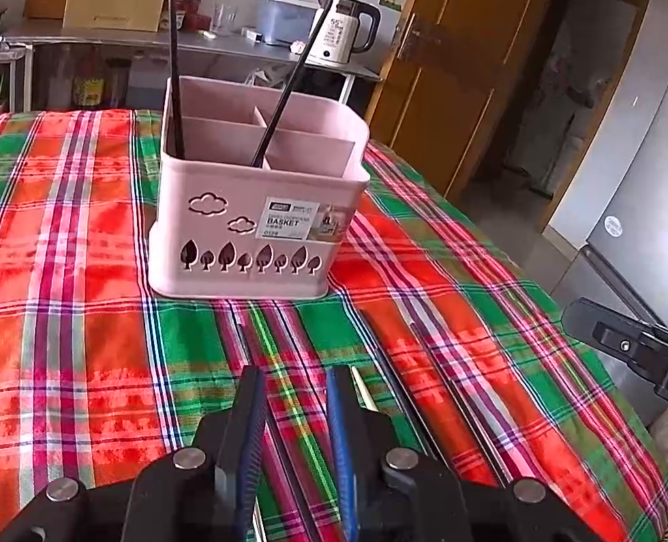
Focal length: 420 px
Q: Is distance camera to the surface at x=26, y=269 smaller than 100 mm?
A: no
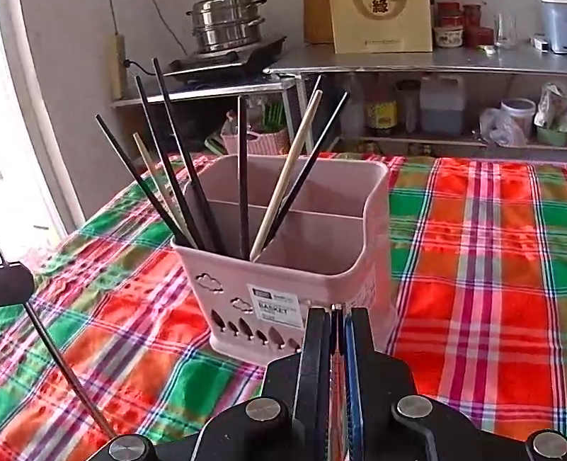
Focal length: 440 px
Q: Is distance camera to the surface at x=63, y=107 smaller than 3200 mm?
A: yes
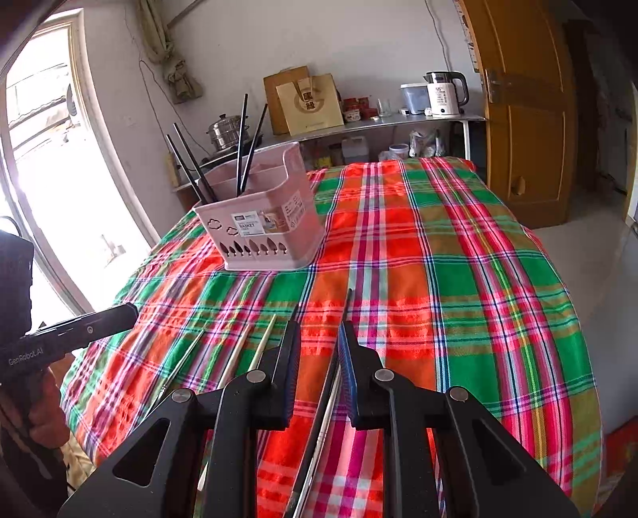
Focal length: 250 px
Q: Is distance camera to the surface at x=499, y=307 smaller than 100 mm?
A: no
